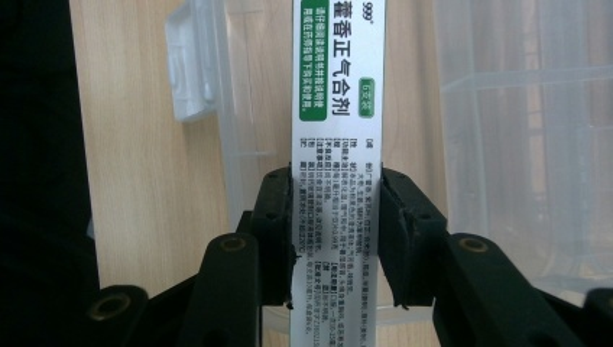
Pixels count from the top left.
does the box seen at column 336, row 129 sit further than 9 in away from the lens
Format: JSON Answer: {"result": false}
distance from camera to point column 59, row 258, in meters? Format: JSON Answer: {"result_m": 0.323}
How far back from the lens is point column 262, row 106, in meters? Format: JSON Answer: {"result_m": 0.263}
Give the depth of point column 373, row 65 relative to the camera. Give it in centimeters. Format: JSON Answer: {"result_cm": 9.4}
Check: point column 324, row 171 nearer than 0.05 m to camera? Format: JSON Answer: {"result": false}
